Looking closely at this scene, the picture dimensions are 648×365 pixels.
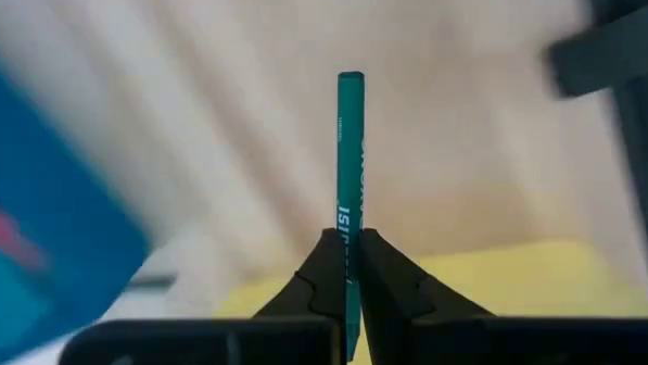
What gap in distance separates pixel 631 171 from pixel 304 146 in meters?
0.161

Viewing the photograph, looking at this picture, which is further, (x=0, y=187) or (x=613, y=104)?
(x=0, y=187)

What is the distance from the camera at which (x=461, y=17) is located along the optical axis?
156 millimetres

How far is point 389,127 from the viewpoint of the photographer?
0.184 metres

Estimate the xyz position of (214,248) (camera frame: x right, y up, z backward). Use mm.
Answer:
(-79, -47, -250)

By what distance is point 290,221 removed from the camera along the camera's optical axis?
0.735 ft

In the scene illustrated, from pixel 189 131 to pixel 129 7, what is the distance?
7.3 centimetres

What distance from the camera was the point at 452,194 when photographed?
192 mm

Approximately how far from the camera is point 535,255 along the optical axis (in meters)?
0.185

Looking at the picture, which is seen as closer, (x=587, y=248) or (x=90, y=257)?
(x=587, y=248)

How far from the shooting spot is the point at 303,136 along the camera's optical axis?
0.197 m

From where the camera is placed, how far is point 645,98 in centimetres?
15.3

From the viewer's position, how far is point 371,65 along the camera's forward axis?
17.3 cm

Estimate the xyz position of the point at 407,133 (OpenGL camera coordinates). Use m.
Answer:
(0.043, 0.026, -0.183)

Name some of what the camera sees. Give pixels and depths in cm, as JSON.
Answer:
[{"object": "green pencil", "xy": [348, 173], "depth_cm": 9.9}]

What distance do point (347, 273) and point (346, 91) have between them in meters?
0.049

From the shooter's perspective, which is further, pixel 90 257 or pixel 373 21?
pixel 90 257

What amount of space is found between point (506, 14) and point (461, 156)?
0.067 m
